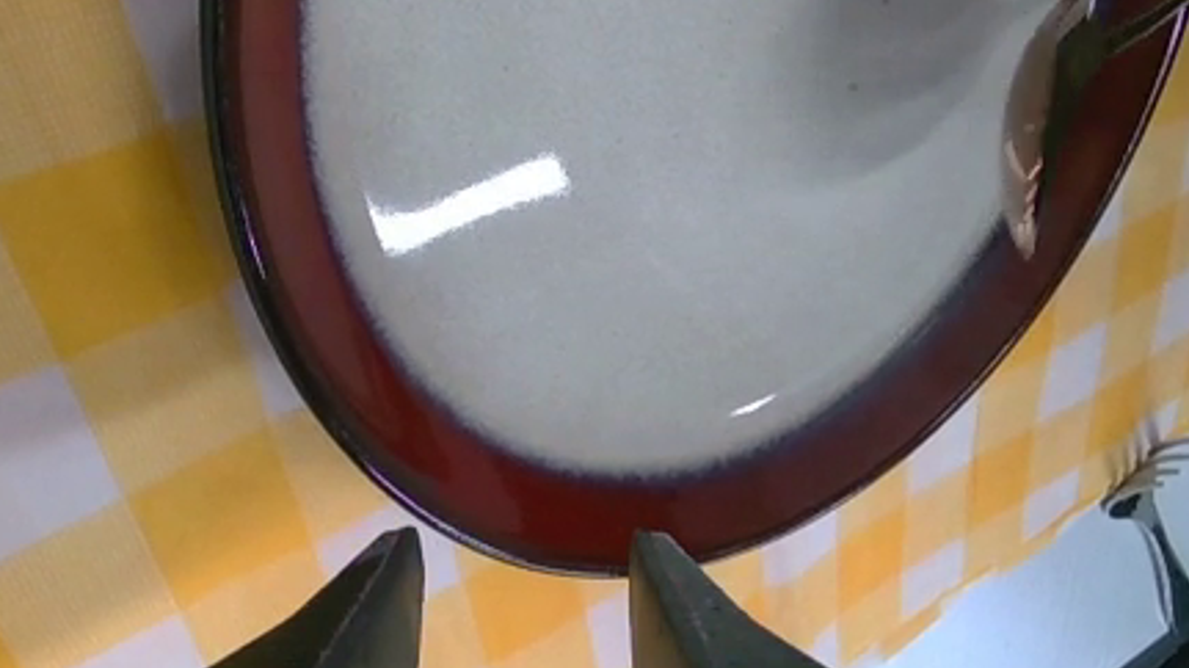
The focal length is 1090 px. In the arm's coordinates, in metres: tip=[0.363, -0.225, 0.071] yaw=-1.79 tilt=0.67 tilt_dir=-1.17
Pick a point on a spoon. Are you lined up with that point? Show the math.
Spoon: at (1068, 45)
Where the gripper would land if lowered straight down: (412, 449)
Error right in the image ≈ 0.156 m
Error up in the image ≈ 0.047 m
Image right, in the arm's axes = (cos(yaw), sin(yaw)) = (cos(-1.79), sin(-1.79)) = (-0.217, -0.976)
Image up, in the arm's axes = (-sin(yaw), cos(yaw)) = (0.976, -0.217)
Move = error right × image right + error up × image up = 0.156 × (-0.217, -0.976) + 0.047 × (0.976, -0.217) = (0.012, -0.162) m
New position = tip + move = (0.363, -0.225) + (0.012, -0.162) = (0.375, -0.387) m
Distance to move = √(0.012² + (-0.162)²) = 0.162 m
Lined up (within 0.02 m)? 0.162 ≥ 0.02, so no
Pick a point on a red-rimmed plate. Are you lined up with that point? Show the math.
Red-rimmed plate: at (506, 302)
Where the gripper would land if lowered straight down: (412, 449)
Error right in the image ≈ 0.024 m
Error up in the image ≈ 0.018 m
Image right, in the arm's axes = (cos(yaw), sin(yaw)) = (cos(-1.79), sin(-1.79)) = (-0.217, -0.976)
Image up, in the arm's axes = (-sin(yaw), cos(yaw)) = (0.976, -0.217)
Move = error right × image right + error up × image up = 0.024 × (-0.217, -0.976) + 0.018 × (0.976, -0.217) = (0.012, -0.027) m
New position = tip + move = (0.363, -0.225) + (0.012, -0.027) = (0.375, -0.252) m
Distance to move = √(0.012² + (-0.027)²) = 0.030 m
Lined up (within 0.02 m)? 0.030 ≥ 0.02, so no
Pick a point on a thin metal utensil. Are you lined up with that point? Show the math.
Thin metal utensil: at (1129, 501)
Where the gripper would land if lowered straight down: (412, 449)
Error right in the image ≈ 0.267 m
Error up in the image ≈ -0.112 m
Image right, in the arm's axes = (cos(yaw), sin(yaw)) = (cos(-1.79), sin(-1.79)) = (-0.217, -0.976)
Image up, in the arm's axes = (-sin(yaw), cos(yaw)) = (0.976, -0.217)
Move = error right × image right + error up × image up = 0.267 × (-0.217, -0.976) + (-0.112) × (0.976, -0.217) = (-0.167, -0.236) m
New position = tip + move = (0.363, -0.225) + (-0.167, -0.236) = (0.196, -0.461) m
Distance to move = √((-0.167)² + (-0.236)²) = 0.289 m
Lined up (within 0.02 m)? 0.289 ≥ 0.02, so no
